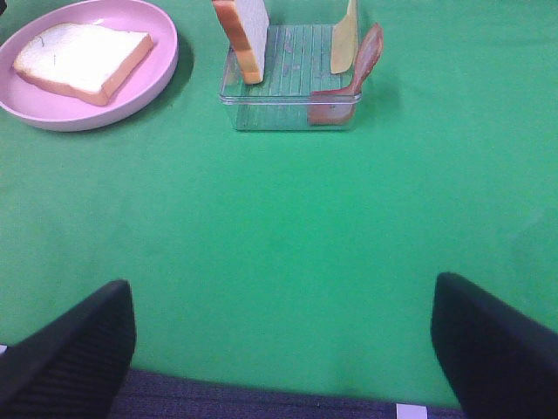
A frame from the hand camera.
### To tow the plate at [44, 109] further from the centre of the photo, which side of it should the rope be tied to, right or left? Answer in JSON.
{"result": "left"}

### Mirror this picture across its horizontal midline: is the plate at [44, 109] now left or right of centre? Answer in JSON.
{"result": "left"}

